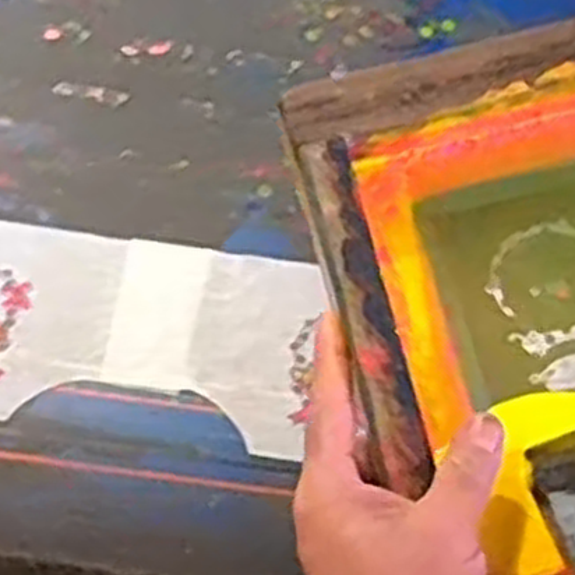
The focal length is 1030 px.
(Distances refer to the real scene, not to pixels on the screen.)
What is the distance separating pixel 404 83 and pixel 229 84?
0.305 metres

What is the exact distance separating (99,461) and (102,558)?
0.195 ft

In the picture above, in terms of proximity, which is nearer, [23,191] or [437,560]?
[437,560]

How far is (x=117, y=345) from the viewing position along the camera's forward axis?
2.179 ft

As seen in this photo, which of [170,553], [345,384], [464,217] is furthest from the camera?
[170,553]

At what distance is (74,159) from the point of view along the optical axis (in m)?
0.744

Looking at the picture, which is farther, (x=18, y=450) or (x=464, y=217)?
(x=18, y=450)

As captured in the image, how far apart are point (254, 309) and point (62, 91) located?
23.2 cm

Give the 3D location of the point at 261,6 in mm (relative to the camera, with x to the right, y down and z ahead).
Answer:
(-19, -215, 828)

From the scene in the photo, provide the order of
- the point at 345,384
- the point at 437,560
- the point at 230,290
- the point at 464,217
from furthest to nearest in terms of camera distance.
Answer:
the point at 230,290
the point at 464,217
the point at 345,384
the point at 437,560

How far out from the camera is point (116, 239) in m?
0.704

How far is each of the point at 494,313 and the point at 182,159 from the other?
12.22 inches

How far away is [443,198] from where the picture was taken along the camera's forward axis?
0.525m

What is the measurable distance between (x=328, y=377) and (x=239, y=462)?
17.5 cm

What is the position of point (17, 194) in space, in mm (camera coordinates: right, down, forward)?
(-183, -62, 723)

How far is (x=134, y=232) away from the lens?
2.363ft

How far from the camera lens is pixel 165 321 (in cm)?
67.4

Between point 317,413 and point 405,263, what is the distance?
0.098m

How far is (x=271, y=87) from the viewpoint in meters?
0.781

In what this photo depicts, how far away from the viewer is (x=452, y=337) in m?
0.510

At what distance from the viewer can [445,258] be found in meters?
0.517

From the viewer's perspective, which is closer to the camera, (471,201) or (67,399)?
(471,201)

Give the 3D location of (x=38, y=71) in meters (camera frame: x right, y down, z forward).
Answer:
(-0.181, -0.155, 0.784)
